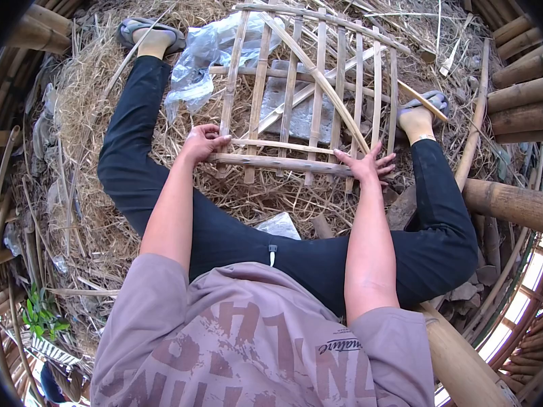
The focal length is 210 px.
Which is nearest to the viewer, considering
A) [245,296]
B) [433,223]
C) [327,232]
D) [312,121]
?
[245,296]

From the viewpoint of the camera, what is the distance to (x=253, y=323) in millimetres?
217

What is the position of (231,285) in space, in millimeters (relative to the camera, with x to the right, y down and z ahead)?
(-60, 123, 292)

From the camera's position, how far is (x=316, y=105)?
18.33 inches

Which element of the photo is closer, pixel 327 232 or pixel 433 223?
pixel 433 223

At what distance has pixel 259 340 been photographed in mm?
198

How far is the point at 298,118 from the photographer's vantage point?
494 millimetres

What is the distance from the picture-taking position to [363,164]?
1.500ft

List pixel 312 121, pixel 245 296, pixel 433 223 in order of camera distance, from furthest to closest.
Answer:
pixel 312 121 → pixel 433 223 → pixel 245 296

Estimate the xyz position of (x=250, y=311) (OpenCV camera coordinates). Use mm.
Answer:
(-26, 135, 234)

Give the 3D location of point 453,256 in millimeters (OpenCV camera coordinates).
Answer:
(342, 96, 270)

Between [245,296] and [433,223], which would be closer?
[245,296]

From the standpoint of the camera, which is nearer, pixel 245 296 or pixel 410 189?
pixel 245 296

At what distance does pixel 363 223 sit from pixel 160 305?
0.347m

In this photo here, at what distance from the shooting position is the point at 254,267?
13.30 inches

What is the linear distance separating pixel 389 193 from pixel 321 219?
0.249 meters

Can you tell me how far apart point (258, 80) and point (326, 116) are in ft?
0.632

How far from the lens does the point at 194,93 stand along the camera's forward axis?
0.511 m

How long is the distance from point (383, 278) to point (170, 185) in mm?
399

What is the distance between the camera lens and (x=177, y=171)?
37.9 centimetres

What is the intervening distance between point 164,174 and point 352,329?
1.463 ft

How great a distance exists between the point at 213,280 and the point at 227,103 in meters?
0.394

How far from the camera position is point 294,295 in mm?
322
